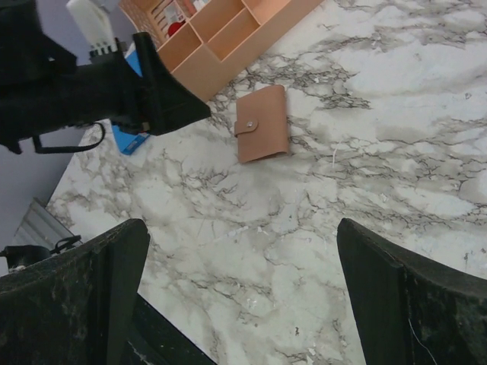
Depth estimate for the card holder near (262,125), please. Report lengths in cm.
45.7

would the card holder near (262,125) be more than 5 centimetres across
Yes

